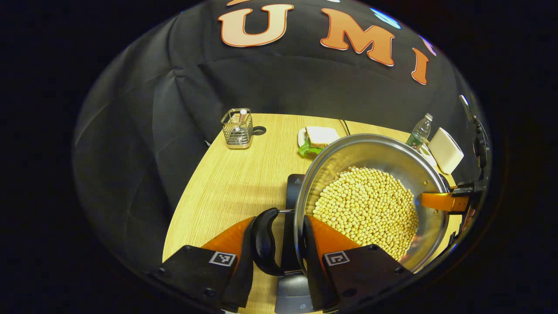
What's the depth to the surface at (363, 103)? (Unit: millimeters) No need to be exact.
504
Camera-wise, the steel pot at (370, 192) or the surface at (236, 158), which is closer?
steel pot at (370, 192)
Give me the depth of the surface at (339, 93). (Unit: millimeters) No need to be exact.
501
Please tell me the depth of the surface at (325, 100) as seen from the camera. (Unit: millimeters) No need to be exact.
543
